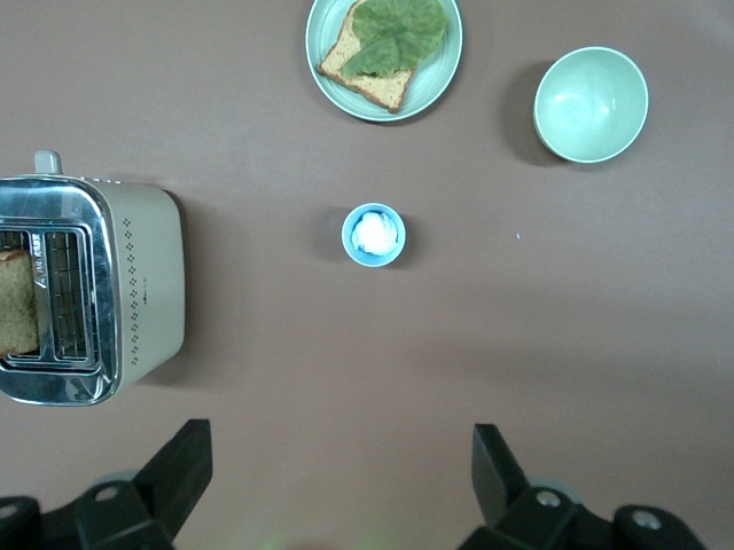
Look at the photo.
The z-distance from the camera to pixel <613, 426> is 644 mm.
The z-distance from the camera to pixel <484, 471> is 135 mm.
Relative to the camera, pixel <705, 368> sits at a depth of 626 mm.
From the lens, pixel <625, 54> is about 570 mm away.
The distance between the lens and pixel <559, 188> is 599 mm.
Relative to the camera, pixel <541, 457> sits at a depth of 656 mm.
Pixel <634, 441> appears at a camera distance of 646 mm.
